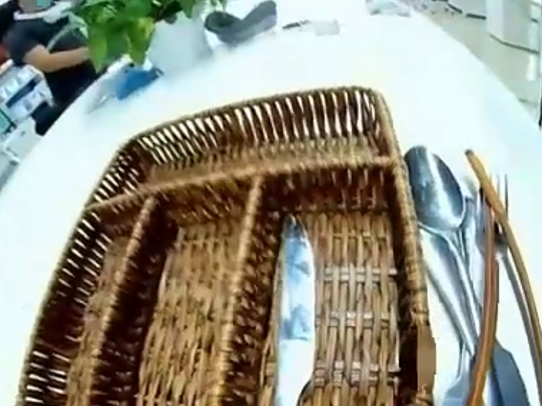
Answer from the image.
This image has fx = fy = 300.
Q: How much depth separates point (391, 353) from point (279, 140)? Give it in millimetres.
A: 145 mm
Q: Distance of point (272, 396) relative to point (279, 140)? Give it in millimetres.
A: 215 mm
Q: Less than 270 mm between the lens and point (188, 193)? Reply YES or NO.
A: YES
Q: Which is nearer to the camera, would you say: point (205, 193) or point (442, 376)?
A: point (442, 376)
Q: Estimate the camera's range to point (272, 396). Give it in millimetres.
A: 136 mm
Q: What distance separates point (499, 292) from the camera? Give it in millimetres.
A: 140 mm
